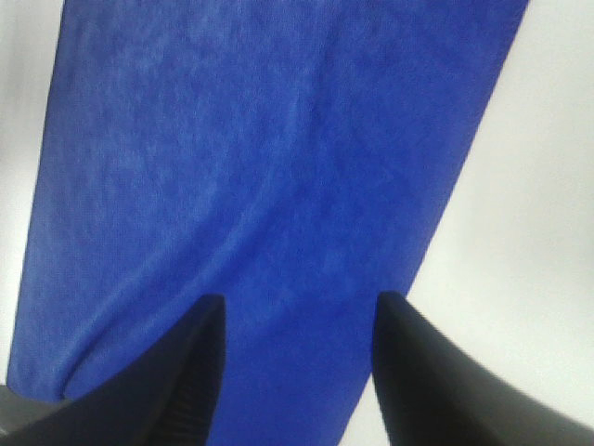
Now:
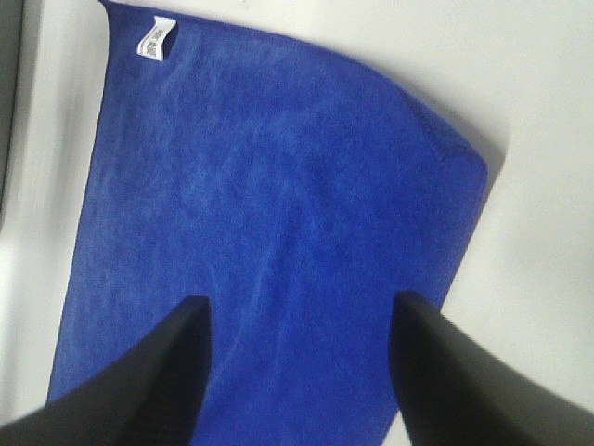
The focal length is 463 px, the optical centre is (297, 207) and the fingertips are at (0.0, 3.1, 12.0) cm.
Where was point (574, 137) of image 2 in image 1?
out of view
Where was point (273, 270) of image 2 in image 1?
[313, 87]
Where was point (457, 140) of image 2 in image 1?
out of view
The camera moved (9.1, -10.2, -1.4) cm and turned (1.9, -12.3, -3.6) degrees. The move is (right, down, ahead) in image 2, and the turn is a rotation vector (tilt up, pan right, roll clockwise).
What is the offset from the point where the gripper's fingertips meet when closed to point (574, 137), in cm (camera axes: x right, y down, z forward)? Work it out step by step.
In image 1: out of view, so can't triangulate
Depth by eye ≈ 20.4 cm
Right of the camera = (x − centre x) × depth ÷ focal length = (574 − 297) × 20.4 ÷ 463 = 12.2 cm
Down from the camera = (y − centre y) × depth ÷ focal length = (137 − 207) × 20.4 ÷ 463 = -3.1 cm
Offset = (right, down, depth) − fingertips = (12.2, -3.1, 20.4) − (0.0, 3.1, 12.0) = (12.2, -6.2, 8.4) cm
Would closing now pinch that exact spot? no
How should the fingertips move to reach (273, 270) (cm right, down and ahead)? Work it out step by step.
In image 1: (313, 87)
Lens distortion: small
With the camera's turn undone = (313, 87) rotated by (-1.9, 12.3, 3.6) degrees = (422, 104)
Parallax in y = 104 − 270 = -166 px
Pixels from centre = 104 − 207 = -103 px
Depth = (focal length × move down − pixels from centre × move ahead) ÷ parallax = (463 × (-10.2) − (-103) × (-1.4)) ÷ (-166) = (-4722.6 − 144.2) ÷ (-166) = -4866.8 ÷ (-166) = 29.3 cm
Right of the camera = (x − centre x) × depth ÷ focal length = (273 − 297) × 29.3 ÷ 463 = -1.5 cm
Down from the camera = (y − centre y) × depth ÷ focal length = (270 − 207) × 29.3 ÷ 463 = 4.0 cm
Offset = (right, down, depth) − fingertips = (-1.5, 4.0, 29.3) − (0.0, 3.1, 12.0) = (-1.5, 0.9, 17.3) cm
Would closing now pinch that exact spot? no
